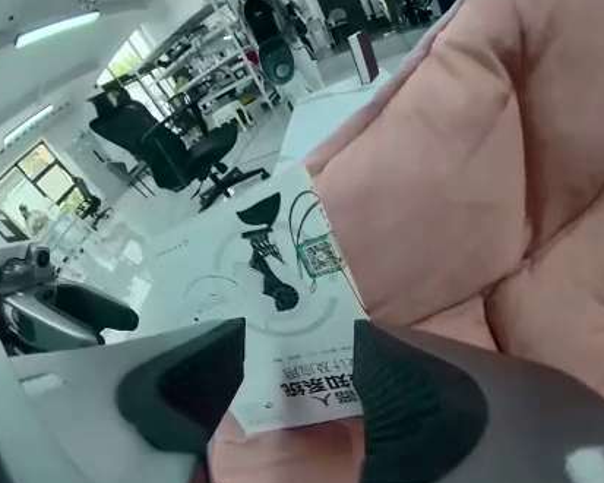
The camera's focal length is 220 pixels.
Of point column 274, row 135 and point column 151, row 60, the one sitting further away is point column 151, row 60.
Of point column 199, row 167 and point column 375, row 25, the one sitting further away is point column 375, row 25.
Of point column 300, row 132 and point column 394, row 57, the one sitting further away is point column 394, row 57.
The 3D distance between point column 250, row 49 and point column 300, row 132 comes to 3.47 m.
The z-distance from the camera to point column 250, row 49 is 2.81 m.
